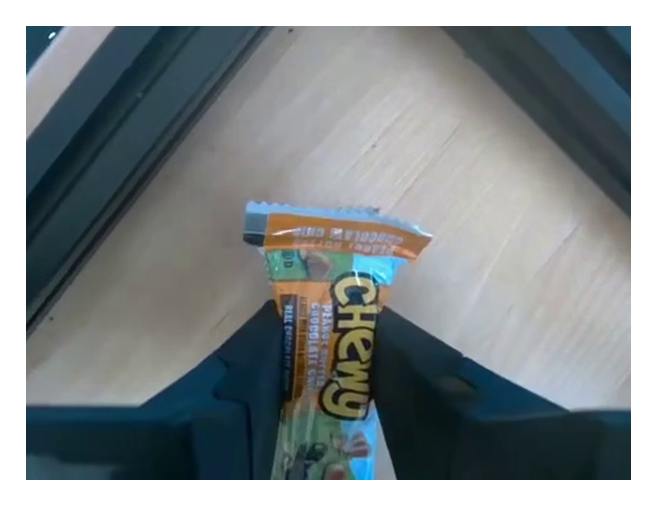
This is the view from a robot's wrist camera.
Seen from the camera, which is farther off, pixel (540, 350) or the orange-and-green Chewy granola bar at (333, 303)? pixel (540, 350)
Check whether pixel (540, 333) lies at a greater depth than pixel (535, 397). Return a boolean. true
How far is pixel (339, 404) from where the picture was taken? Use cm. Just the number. 9.0
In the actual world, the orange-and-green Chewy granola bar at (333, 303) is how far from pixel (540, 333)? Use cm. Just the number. 6.9
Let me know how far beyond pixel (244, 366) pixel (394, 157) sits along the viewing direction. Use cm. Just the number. 3.9
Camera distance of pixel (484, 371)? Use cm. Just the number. 7.1
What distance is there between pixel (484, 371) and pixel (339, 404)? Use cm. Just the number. 3.3
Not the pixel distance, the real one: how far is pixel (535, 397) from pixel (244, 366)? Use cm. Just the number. 4.5
